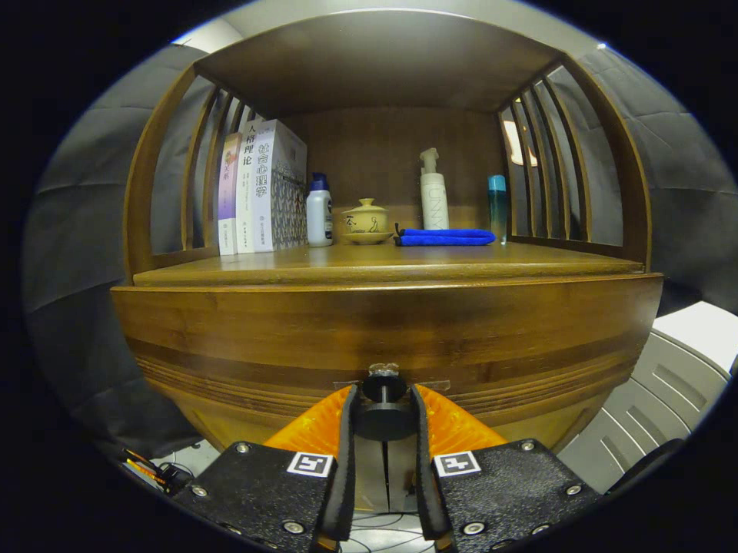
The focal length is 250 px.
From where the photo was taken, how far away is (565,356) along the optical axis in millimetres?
145

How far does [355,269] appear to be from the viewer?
161 millimetres

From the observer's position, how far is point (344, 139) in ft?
1.530

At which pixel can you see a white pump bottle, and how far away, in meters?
[433, 192], 0.402 meters

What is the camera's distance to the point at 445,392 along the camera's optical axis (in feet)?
0.498

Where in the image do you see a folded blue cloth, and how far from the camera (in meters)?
(444,240), 0.329 meters

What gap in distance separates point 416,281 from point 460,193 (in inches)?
16.31

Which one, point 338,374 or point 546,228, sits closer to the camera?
point 338,374

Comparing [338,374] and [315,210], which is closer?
[338,374]

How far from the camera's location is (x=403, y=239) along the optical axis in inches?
13.21

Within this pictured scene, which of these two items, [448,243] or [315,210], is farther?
[315,210]

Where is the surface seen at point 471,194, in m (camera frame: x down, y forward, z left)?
(-0.202, 0.477, -0.214)

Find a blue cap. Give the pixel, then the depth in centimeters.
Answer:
(320, 181), 38.1 centimeters

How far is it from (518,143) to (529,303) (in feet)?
1.480

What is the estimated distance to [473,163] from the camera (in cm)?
45.9

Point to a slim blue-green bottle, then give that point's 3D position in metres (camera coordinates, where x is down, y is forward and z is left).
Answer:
[496, 205], at (-0.148, 0.390, -0.224)

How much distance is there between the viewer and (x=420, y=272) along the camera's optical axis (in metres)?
0.157

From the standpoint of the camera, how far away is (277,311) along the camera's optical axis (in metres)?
0.157

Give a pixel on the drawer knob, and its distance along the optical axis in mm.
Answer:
[383,418], 116 mm

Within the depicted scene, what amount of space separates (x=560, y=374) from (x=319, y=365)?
0.623 feet

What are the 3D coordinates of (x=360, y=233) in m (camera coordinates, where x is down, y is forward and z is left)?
(-0.078, 0.391, 0.013)

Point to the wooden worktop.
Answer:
[377,265]

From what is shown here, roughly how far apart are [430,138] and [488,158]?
136 millimetres
